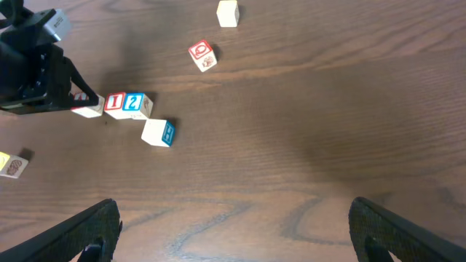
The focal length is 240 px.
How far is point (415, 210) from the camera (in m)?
0.25
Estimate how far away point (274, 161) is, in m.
0.30
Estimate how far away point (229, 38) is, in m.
0.40
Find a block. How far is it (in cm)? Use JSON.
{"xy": [157, 135], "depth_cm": 31.7}
